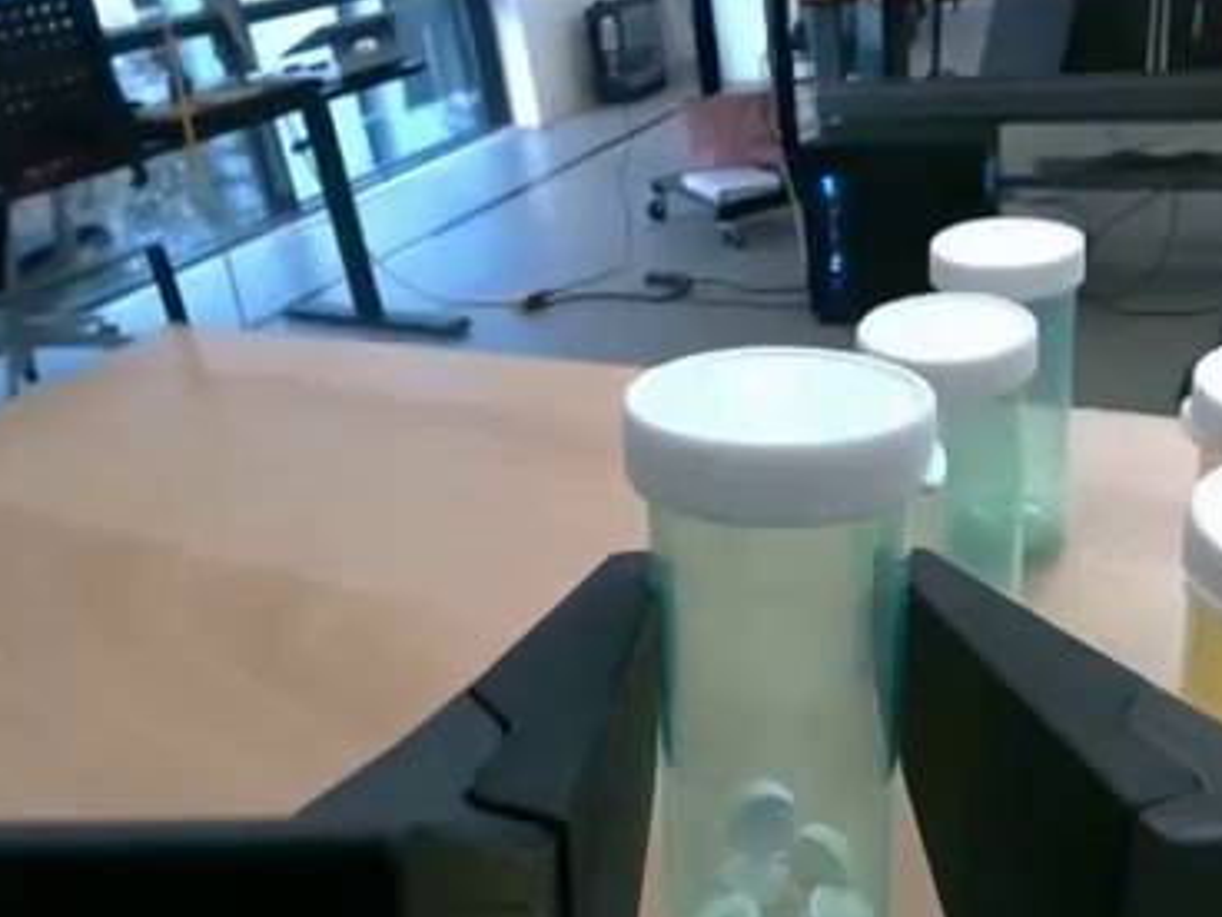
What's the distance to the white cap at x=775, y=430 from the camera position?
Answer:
3.5 inches
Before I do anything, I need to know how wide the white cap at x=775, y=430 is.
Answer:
1.0 inches
